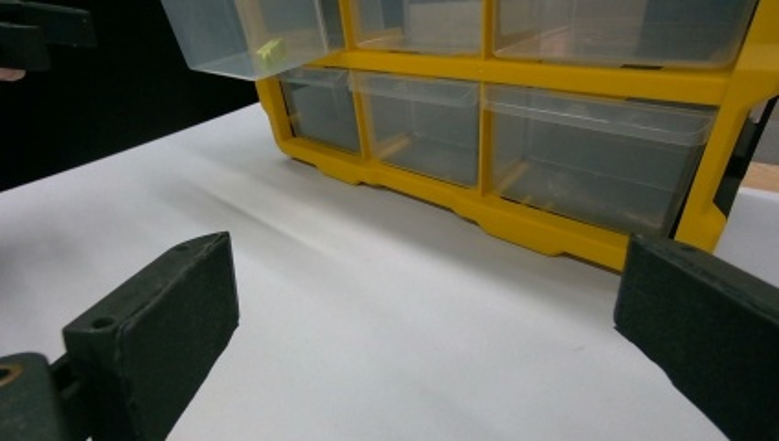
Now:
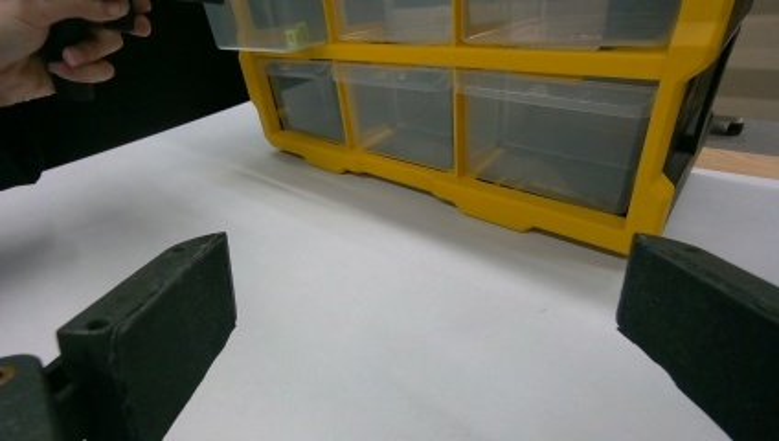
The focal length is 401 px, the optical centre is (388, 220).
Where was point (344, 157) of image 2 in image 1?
[359, 168]
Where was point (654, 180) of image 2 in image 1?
[705, 212]
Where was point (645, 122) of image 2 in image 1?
[700, 149]
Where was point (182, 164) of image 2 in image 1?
[190, 170]
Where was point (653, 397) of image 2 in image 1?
out of view
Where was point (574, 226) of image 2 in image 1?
[609, 254]
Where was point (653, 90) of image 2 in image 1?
[710, 116]
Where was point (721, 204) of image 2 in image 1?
[766, 229]
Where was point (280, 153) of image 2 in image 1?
[291, 161]
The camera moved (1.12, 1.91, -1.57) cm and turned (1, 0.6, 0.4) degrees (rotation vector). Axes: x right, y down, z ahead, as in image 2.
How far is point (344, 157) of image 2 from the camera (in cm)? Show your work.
In image 1: (359, 168)
Lens distortion: small
Without the rotation = (359, 168) rotated by (-1, -0.6, -0.4) degrees = (355, 175)
Disparity in y = 175 - 157 = 18 px
Pixels from centre = 175 - 220 = -45 px
Depth = (focal length * move down - pixels from centre * move ahead) / disparity = (401 * 1.91 - (-45) * (-1.57)) / 18 = (765.91 - 70.65) / 18 = 695.26 / 18 = 38.6 cm
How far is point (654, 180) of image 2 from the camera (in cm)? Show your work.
In image 1: (705, 212)
Lens distortion: small
Without the rotation = (705, 212) rotated by (-1, -0.6, -0.4) degrees = (698, 217)
Disparity in x = 698 - 654 = 44 px
Pixels from centre = 698 - 388 = 310 px
Depth = (focal length * move right - pixels from centre * move ahead) / disparity = (401 * 1.12 - 310 * (-1.57)) / 44 = (449.12 - (-486.7)) / 44 = 935.82 / 44 = 21.3 cm
